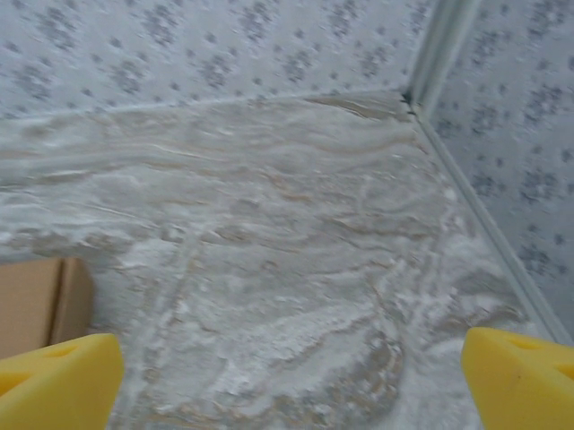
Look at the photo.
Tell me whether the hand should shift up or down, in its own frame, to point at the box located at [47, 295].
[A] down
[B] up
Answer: A
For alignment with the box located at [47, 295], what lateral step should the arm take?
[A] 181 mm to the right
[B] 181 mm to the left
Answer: B
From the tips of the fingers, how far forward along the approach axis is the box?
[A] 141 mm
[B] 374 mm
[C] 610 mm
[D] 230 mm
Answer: A
